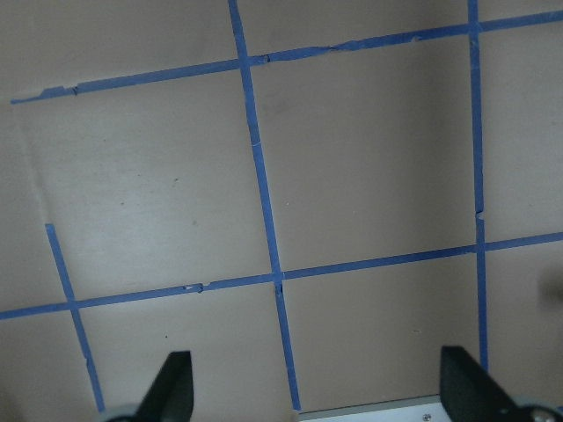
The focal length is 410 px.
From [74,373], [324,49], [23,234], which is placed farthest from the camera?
[74,373]

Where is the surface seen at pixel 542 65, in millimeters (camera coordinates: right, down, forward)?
(272, -153, 427)

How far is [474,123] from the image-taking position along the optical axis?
17.37 inches

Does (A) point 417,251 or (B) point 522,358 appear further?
(B) point 522,358

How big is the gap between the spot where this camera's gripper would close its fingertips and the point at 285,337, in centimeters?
35.5

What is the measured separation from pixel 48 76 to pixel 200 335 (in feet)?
1.095

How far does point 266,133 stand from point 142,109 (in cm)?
13.5

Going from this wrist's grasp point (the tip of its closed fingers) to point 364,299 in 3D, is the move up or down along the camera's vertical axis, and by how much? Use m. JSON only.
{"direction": "down", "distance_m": 0.048}

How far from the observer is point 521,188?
45.9 cm

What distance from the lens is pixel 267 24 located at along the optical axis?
16.35 inches

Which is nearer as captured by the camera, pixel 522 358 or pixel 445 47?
pixel 445 47

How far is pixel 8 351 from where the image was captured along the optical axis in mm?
503

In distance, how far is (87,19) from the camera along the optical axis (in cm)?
41.2

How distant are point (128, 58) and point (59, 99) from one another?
0.087 metres

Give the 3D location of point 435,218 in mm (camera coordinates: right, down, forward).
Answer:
(174, 8, 467)

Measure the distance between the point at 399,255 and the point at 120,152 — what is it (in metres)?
0.335

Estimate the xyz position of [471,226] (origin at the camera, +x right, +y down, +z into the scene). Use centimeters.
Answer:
(21.6, 1.8, 46.9)

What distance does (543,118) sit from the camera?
44.0 cm

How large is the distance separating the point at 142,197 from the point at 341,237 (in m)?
0.230

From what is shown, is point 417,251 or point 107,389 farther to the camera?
point 107,389

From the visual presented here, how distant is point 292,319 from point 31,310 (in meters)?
0.314

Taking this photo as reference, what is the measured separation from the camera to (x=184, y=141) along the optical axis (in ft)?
1.453

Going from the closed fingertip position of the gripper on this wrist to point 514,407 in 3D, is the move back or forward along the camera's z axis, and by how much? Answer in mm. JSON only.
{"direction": "back", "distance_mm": 48}

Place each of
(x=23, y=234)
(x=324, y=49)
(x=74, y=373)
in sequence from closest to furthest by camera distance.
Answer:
(x=324, y=49) < (x=23, y=234) < (x=74, y=373)

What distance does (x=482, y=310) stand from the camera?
0.496m

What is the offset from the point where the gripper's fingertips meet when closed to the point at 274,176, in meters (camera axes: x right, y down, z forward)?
(-0.022, -0.096, 0.293)

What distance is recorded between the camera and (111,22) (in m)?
0.413
